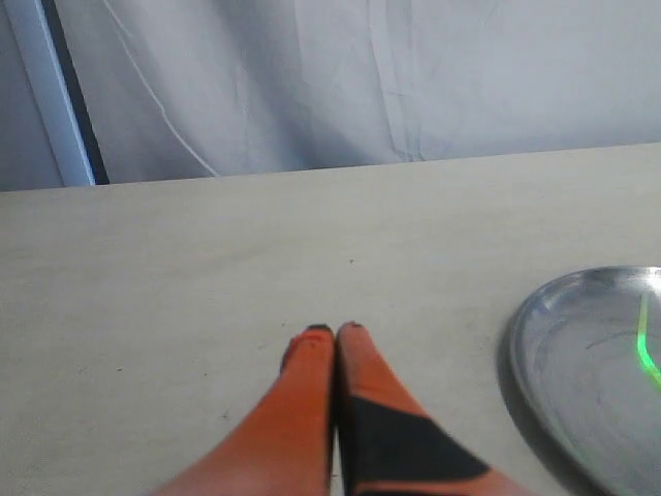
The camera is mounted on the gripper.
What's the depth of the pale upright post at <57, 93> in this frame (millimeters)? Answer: Close to 635 mm.
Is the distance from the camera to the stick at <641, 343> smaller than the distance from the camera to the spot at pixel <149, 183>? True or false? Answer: True.
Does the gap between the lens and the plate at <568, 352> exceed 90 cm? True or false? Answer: False.
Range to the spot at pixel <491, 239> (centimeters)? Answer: About 51.1 cm from the camera.
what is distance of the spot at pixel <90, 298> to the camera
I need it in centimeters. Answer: Somewhere near 44.7 cm.
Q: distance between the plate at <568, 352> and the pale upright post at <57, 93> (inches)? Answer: roughly 24.7 in
